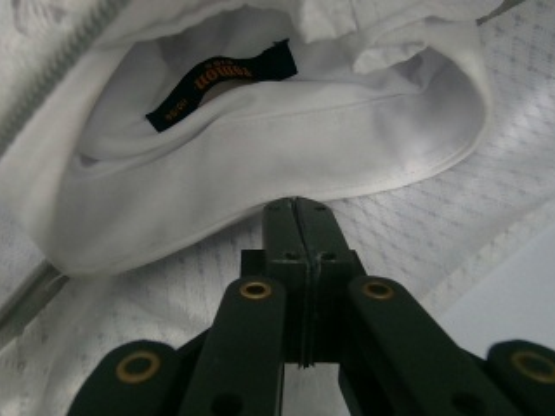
Q1. From this vantage point, how far off is the black label at (262, 66)?
A1. 130mm

Q2. how far away is the point at (181, 132) from the camera in this shot
A2. 118mm

Q3. the camera and the collar at (269, 163) more than 200mm apart?
A3. no

Q4. Compare the depth of the point at (226, 373) and the point at (361, 127); which is closer to the camera?
A4. the point at (226, 373)

